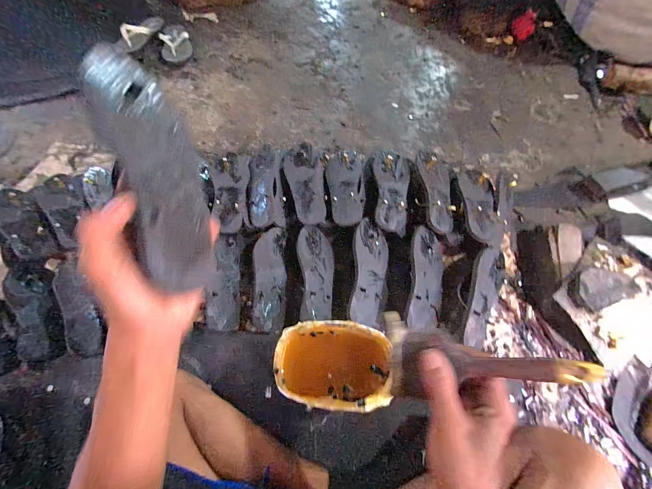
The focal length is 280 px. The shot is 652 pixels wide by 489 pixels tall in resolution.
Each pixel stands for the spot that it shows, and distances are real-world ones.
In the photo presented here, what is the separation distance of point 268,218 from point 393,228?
0.983 feet

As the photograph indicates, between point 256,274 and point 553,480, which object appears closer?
point 553,480

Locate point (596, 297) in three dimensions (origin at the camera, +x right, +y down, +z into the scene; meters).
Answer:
(0.511, 0.100, 0.523)

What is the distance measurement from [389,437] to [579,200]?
0.760 meters

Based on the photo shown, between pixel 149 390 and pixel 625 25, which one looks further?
pixel 625 25

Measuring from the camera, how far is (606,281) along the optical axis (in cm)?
54.3

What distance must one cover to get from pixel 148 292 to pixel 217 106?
898 mm

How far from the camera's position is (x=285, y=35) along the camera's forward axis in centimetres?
111.5

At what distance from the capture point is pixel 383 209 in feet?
2.165

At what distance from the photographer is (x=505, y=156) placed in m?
0.831

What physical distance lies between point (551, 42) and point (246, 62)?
3.827 feet

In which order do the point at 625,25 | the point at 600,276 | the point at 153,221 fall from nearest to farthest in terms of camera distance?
the point at 153,221 → the point at 600,276 → the point at 625,25

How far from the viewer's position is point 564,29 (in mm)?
1049

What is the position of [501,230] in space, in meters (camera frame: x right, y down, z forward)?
(0.413, -0.032, 0.650)

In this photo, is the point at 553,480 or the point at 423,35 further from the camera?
the point at 423,35

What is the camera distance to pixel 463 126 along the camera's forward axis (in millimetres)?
886

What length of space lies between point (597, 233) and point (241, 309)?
88.0 cm

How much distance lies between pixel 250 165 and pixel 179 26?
2.712 feet

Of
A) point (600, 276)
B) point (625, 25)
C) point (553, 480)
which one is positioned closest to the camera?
point (553, 480)

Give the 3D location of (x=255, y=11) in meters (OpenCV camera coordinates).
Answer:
(-0.304, -0.998, 1.179)

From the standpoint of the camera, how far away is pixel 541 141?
2.852 feet

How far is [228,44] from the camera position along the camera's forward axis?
109.1 cm

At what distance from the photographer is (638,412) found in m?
0.505
